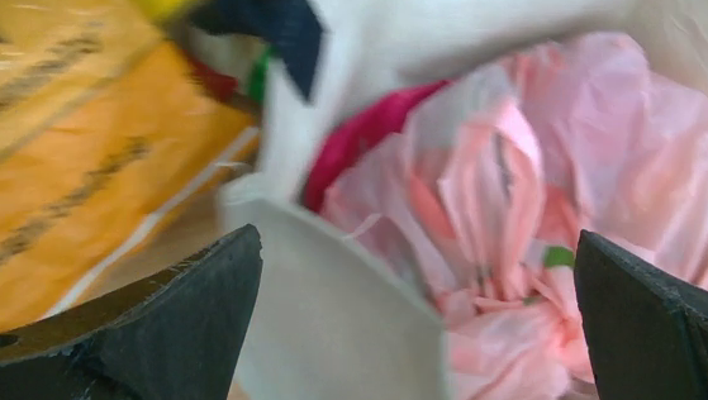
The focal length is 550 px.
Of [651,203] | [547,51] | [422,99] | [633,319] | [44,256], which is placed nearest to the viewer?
[633,319]

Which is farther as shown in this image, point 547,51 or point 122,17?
point 547,51

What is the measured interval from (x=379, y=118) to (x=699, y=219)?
0.183 meters

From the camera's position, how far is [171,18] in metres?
0.283

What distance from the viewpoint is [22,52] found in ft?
0.720

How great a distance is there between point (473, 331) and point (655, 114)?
0.147 meters

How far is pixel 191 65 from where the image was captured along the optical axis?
0.779 feet

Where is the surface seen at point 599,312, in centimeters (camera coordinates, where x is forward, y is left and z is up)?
(12.2, -5.7, -2.6)

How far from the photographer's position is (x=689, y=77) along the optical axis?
0.268 meters

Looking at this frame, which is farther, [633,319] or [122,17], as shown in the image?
[122,17]

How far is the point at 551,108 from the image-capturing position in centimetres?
27.4

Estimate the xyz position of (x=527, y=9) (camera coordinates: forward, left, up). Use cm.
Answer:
(29.8, -9.9, 10.9)

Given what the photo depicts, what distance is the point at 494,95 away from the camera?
0.291 meters

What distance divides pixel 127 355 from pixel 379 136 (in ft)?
0.810

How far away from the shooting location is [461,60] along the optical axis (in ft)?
1.097

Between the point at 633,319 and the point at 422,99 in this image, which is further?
the point at 422,99

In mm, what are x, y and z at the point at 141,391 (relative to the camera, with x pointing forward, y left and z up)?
(92, 33, -30)

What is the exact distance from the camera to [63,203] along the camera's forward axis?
223mm

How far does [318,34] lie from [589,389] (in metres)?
0.198

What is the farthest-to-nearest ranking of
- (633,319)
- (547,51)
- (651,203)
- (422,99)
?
1. (422,99)
2. (547,51)
3. (651,203)
4. (633,319)

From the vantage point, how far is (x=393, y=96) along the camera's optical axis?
337 mm

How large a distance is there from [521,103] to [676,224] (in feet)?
0.327

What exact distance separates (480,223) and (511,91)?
0.259ft
